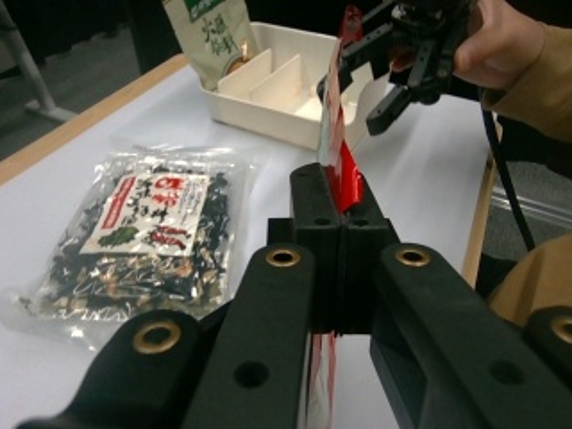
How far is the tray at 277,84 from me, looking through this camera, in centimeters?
About 52.6 cm

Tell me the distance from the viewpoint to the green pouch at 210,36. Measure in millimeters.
About 506 mm

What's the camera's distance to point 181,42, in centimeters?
About 46.9 cm

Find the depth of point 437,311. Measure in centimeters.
About 6.2 cm

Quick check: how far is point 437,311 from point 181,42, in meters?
About 0.488 m

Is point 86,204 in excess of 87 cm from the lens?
No

